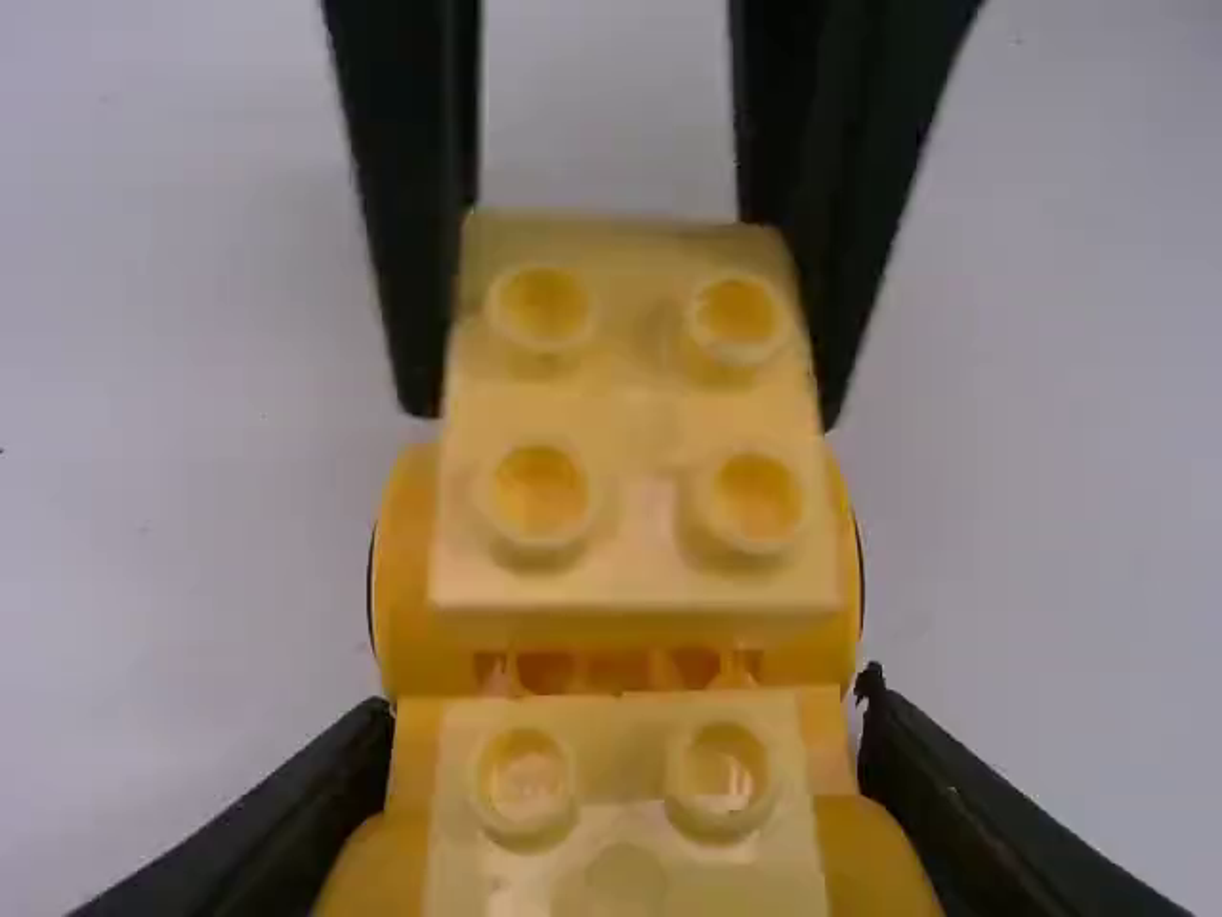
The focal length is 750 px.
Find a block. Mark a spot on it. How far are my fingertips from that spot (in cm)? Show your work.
Where the fingertips would meet: at (631, 736), depth ≈ 9.5 cm
Block: at (634, 495), depth ≈ 6.0 cm
Forward = object depth − fingertip depth = 6.0 − 9.5 = -3.5 cm
Right of the fingertips ≈ 0.0 cm
Down from the fingertips ≈ -3.2 cm
Distance = √(forward² + right² + down²) = √((-3.5)² + 0.0² + (-3.2)²) = 4.7 cm
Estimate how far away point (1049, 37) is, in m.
0.217
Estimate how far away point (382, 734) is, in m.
0.079
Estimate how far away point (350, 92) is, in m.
0.055
